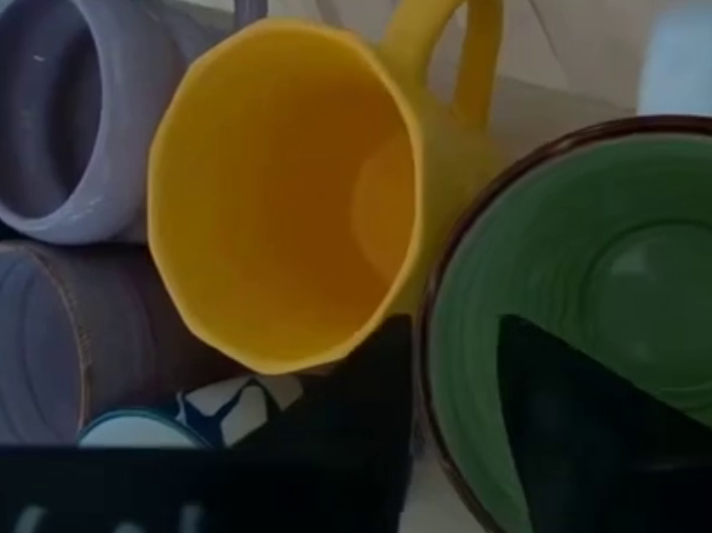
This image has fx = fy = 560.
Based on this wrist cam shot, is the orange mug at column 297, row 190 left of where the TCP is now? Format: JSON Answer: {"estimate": true}
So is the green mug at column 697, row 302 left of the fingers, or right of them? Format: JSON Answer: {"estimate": "right"}
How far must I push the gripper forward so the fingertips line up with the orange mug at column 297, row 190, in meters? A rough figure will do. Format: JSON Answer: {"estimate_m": 0.10}
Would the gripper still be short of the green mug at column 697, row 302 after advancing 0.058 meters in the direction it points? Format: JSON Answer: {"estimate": false}
